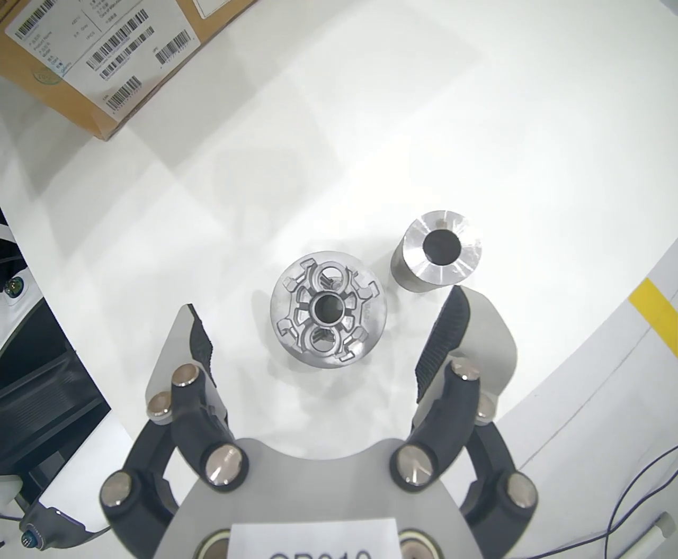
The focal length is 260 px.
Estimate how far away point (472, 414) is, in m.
0.070
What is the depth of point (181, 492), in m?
0.183
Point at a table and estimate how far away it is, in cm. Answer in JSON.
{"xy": [370, 132], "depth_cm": 18.2}
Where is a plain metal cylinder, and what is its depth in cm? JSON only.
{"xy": [437, 258], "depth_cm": 12.8}
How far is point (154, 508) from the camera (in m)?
0.063
